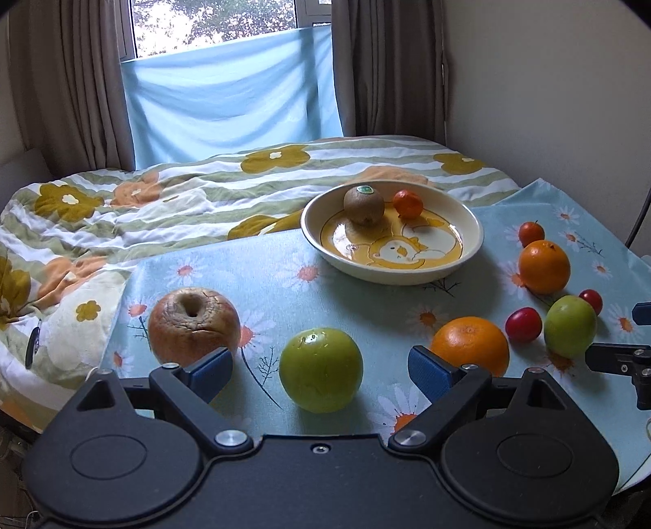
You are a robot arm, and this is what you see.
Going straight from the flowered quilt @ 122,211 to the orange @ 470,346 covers 1151 millimetres.
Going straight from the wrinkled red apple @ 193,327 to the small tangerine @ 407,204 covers 276 millimetres.
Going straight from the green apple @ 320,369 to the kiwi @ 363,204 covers 225 millimetres.
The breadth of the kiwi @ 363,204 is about 49 millimetres.
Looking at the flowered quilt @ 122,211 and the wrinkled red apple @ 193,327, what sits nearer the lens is the wrinkled red apple.
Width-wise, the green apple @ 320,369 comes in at 53 millimetres.
